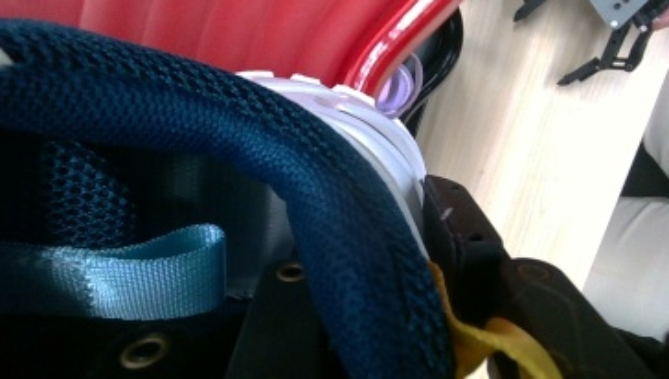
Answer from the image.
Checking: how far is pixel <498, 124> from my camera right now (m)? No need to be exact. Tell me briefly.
I'd say 0.45 metres.

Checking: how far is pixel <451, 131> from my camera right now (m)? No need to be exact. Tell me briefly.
I'd say 0.46 metres.

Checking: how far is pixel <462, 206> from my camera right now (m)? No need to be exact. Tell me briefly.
I'd say 0.09 metres.

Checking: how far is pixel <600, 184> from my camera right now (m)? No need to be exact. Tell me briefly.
I'd say 0.43 metres.

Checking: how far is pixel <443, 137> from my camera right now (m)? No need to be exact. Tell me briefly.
I'd say 0.46 metres.

